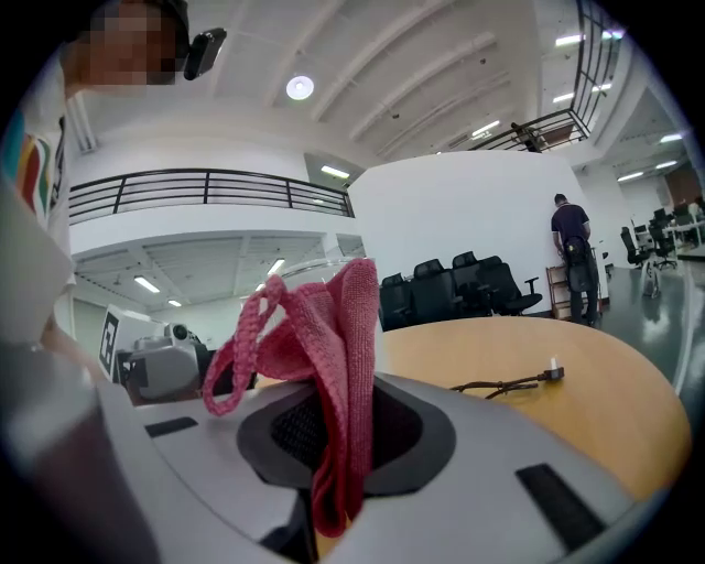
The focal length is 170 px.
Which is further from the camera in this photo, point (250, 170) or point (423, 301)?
point (250, 170)

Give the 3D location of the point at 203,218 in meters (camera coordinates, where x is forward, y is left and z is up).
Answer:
(1.808, 2.075, 0.990)

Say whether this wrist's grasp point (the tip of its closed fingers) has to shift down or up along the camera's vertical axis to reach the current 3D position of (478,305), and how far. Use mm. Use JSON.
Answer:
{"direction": "down", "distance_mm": 163}

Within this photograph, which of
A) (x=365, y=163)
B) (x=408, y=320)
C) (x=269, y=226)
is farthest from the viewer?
(x=365, y=163)

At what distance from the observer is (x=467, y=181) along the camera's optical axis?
203.3 cm

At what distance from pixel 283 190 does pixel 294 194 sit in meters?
0.231

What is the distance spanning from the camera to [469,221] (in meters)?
2.162

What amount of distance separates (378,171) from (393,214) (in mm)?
1054

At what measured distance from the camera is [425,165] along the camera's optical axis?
2416 mm

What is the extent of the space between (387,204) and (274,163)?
251.8cm

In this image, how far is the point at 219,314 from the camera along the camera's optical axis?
5.337 metres

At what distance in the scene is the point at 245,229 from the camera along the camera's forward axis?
2.214m

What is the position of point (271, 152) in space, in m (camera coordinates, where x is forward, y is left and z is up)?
(2.824, 1.698, 2.941)

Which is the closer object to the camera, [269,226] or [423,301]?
[423,301]

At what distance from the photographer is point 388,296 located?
2.470m

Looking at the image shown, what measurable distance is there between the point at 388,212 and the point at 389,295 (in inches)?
69.61

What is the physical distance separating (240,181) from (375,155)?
207.14 inches

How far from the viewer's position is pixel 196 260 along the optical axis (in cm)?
259.4

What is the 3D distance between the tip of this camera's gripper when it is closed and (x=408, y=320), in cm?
181.9

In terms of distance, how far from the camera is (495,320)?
51.3cm

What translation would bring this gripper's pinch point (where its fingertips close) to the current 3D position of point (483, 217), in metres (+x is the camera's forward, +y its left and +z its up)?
(1.907, -2.000, 1.122)

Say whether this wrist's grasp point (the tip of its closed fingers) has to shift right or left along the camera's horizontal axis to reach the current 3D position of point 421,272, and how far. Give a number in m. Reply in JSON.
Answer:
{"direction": "right", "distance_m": 0.828}

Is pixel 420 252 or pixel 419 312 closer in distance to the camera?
pixel 419 312

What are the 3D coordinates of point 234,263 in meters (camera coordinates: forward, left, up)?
(3.388, 2.678, 0.574)

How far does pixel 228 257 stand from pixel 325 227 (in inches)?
83.55

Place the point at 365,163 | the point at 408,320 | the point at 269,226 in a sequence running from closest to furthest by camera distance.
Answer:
the point at 408,320
the point at 269,226
the point at 365,163

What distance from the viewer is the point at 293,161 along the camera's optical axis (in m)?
3.167
